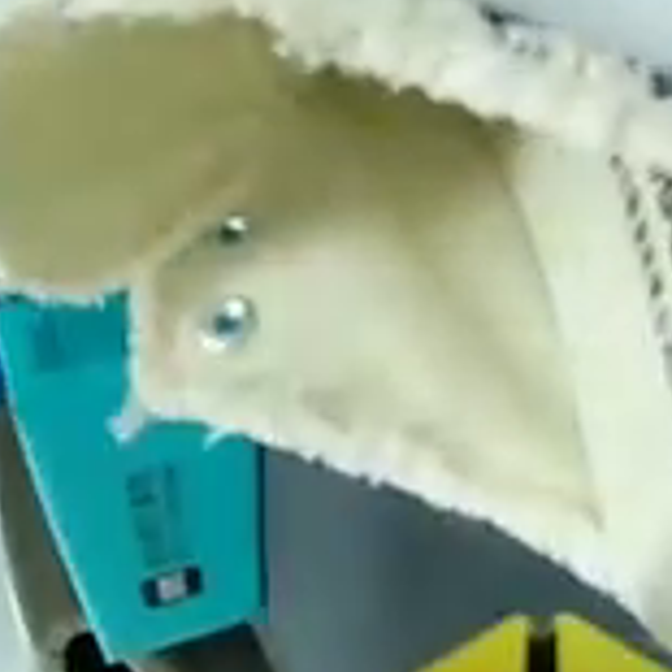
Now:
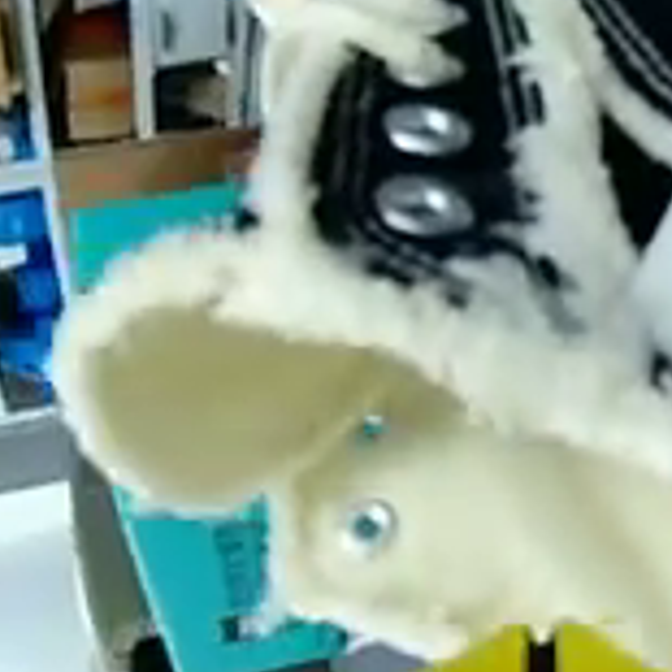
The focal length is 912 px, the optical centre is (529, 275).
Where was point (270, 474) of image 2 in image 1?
[131, 264]
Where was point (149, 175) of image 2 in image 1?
hidden
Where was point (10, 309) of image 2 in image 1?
out of view
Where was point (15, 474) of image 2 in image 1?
out of view
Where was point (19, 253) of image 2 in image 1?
out of view
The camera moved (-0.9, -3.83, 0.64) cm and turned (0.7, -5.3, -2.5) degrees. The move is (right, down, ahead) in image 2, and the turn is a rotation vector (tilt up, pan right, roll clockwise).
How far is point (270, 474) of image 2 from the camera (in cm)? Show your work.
Same point in image 1: (131, 264)
Lens distortion: too large to triangulate
Depth by eye ≈ 14.7 cm
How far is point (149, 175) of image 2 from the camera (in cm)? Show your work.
Same point in image 1: hidden, so can't triangulate
Depth by eye ≈ 213.0 cm
